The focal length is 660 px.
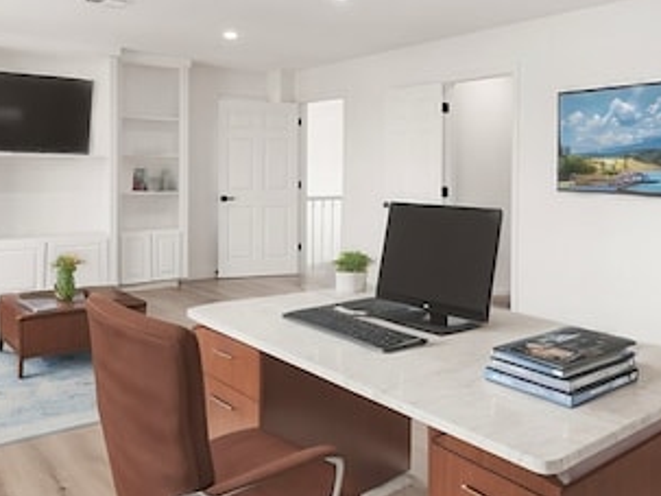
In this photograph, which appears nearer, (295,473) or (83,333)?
(295,473)

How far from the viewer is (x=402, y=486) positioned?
2.94 m

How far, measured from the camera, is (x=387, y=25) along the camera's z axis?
540 centimetres

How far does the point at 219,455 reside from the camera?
2.12 metres

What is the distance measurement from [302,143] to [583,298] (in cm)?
446

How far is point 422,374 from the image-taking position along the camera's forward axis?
182 centimetres

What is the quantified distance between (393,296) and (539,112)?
3253 mm

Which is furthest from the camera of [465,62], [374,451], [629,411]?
[465,62]

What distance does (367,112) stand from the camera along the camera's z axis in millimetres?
7053

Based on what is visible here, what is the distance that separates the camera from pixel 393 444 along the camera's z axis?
9.75ft

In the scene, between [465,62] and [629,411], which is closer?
[629,411]

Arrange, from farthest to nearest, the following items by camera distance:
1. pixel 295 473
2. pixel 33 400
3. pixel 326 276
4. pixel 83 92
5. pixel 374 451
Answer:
pixel 326 276, pixel 83 92, pixel 33 400, pixel 374 451, pixel 295 473

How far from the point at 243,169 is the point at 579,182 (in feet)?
14.6

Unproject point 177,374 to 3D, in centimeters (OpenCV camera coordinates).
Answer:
(-31, 25, 147)

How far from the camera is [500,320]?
2.39 meters

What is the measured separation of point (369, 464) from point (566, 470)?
1545mm

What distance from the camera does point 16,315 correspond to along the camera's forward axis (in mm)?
4686

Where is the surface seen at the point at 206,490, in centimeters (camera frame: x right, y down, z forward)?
(-26, 52, 157)

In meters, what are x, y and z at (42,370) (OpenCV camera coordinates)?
(-1.84, 0.76, 4.70)

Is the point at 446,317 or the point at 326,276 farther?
the point at 326,276

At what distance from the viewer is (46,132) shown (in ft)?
22.6

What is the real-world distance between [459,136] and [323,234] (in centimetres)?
294

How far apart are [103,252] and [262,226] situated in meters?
1.87
